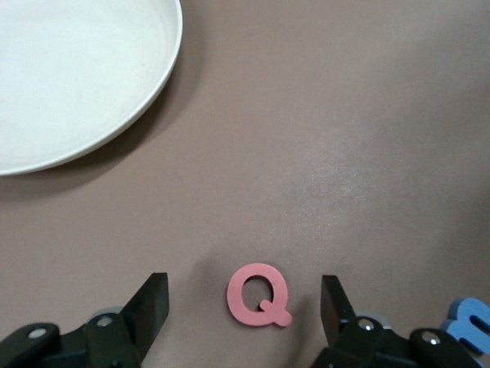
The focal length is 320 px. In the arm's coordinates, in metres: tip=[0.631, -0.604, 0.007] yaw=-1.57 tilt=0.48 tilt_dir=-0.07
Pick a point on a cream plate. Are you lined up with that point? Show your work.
Cream plate: pixel (90, 42)
Where the gripper would land: (244, 295)
Offset right in the image: about -0.116 m
Offset up in the image: about 0.175 m
Image right, in the arm's axes = (cos(yaw), sin(yaw)) = (cos(-1.57), sin(-1.57)) = (0.001, -1.000)
Image up, in the arm's axes = (-sin(yaw), cos(yaw)) = (1.000, 0.001)
Move = offset right * image right + offset up * image up = -0.116 * (0.001, -1.000) + 0.175 * (1.000, 0.001) = (0.175, 0.116) m
Goal = tip + move = (0.631, -0.604) + (0.175, 0.116) = (0.806, -0.488) m
Distance to move = sqrt(0.175^2 + 0.116^2) = 0.210 m
Lined up (within 0.02 m)? 0.210 >= 0.02, so no
